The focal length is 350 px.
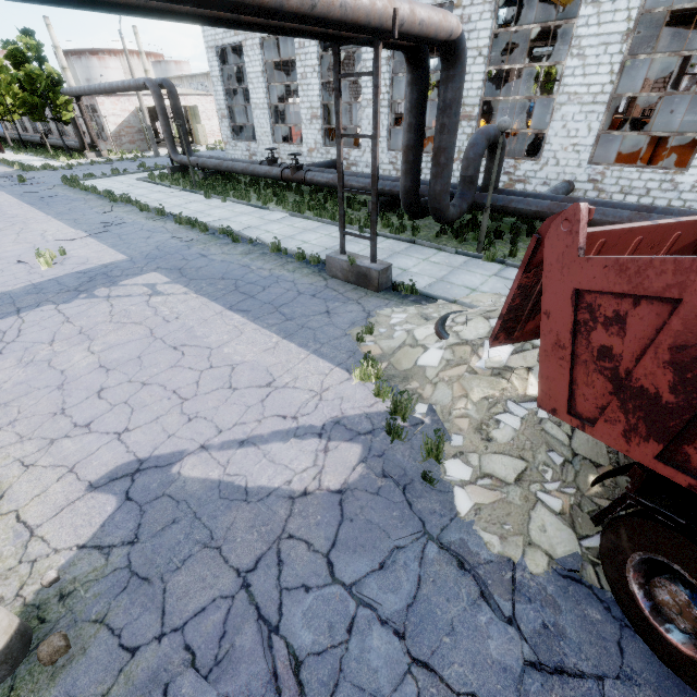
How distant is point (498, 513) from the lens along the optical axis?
12.9ft

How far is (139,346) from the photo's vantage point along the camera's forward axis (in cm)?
692

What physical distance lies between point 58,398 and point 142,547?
11.5 feet

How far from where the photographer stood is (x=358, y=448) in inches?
188

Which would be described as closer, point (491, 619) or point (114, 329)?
point (491, 619)

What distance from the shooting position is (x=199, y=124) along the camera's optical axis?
39750 mm

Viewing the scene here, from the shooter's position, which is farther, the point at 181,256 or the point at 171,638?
the point at 181,256

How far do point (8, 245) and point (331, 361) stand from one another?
13689 mm

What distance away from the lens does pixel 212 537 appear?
12.6 feet

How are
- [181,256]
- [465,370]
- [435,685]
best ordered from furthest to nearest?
[181,256] → [465,370] → [435,685]

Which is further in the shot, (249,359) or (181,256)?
(181,256)

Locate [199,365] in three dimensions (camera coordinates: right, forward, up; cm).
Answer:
(-272, 638, -31)

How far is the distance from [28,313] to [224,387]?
19.9ft

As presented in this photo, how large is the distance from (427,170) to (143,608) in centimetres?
1833

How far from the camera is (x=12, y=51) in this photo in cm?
2772

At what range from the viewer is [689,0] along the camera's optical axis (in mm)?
20562

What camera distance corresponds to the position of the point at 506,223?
1313 cm

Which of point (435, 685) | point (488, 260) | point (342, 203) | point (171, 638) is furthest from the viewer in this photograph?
point (488, 260)

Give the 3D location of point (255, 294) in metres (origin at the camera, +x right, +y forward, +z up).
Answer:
(-2.33, 8.71, 1.35)

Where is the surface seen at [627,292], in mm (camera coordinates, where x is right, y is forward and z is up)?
(1946, 2428, 391)

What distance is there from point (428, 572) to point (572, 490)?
193 centimetres

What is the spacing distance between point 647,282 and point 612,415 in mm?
1038

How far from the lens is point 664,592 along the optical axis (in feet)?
8.93
